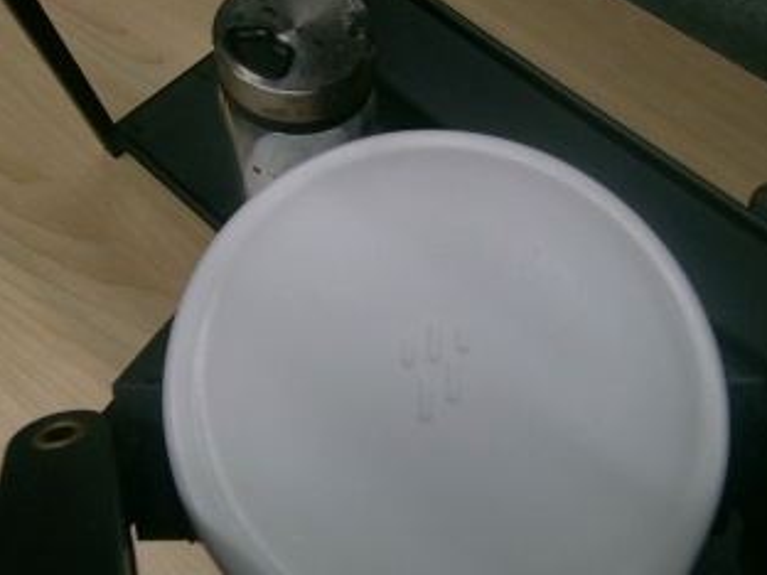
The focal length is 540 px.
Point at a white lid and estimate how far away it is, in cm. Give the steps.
Position in the image: (446, 401)
Opposite edges: (170, 353), (716, 353)
Size in pixels = 716 - 170 = 546 px
Real size ~ 7.3 cm
Depth = focal length * real size / size in pixels = 540 * 7.3 / 546 = 7.2 cm
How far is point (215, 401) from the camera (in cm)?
6.8
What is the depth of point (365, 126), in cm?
20.2
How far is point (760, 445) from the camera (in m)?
0.071
